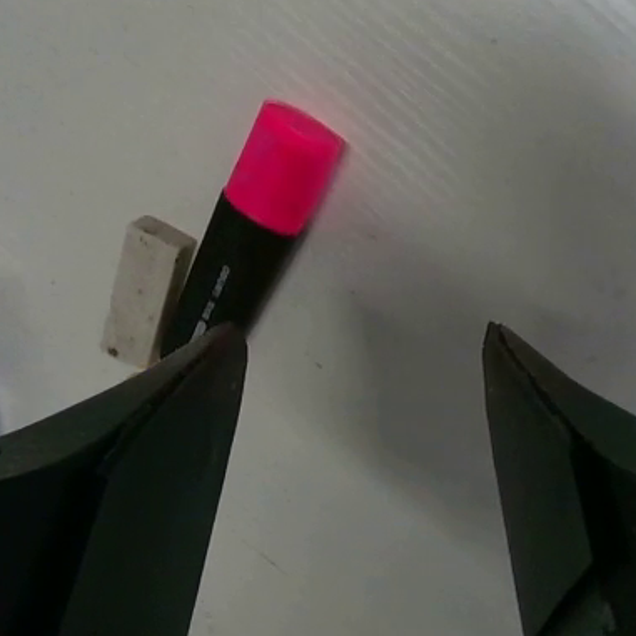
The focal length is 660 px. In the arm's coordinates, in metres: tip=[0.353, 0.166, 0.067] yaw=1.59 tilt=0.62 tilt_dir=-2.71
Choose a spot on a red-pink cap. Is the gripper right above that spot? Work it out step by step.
Red-pink cap: pixel (287, 159)
Going straight down, the gripper lands at: (423, 260)
Gap right in the image ~ -0.037 m
Gap up in the image ~ 0.032 m
Image right, in the arm's axes = (cos(yaw), sin(yaw)) = (cos(1.59), sin(1.59)) = (-0.019, 1.000)
Image up, in the arm's axes = (-sin(yaw), cos(yaw)) = (-1.000, -0.019)
Move = gap right * image right + gap up * image up = -0.037 * (-0.019, 1.000) + 0.032 * (-1.000, -0.019) = (-0.031, -0.038) m
New position = tip + move = (0.353, 0.166) + (-0.031, -0.038) = (0.322, 0.128) m
Distance to move = sqrt((-0.031)**2 + (-0.038)**2) = 0.049 m
Lined up (within 0.02 m)? 0.049 >= 0.02, so no
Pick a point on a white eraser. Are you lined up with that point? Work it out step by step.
White eraser: pixel (159, 251)
Going straight down, the gripper lands at: (423, 260)
Gap right in the image ~ -0.088 m
Gap up in the image ~ -0.002 m
Image right, in the arm's axes = (cos(yaw), sin(yaw)) = (cos(1.59), sin(1.59)) = (-0.019, 1.000)
Image up, in the arm's axes = (-sin(yaw), cos(yaw)) = (-1.000, -0.019)
Move = gap right * image right + gap up * image up = -0.088 * (-0.019, 1.000) + (-0.002) * (-1.000, -0.019) = (0.004, -0.088) m
New position = tip + move = (0.353, 0.166) + (0.004, -0.088) = (0.357, 0.078) m
Distance to move = sqrt(0.004**2 + (-0.088)**2) = 0.088 m
Lined up (within 0.02 m)? 0.088 >= 0.02, so no
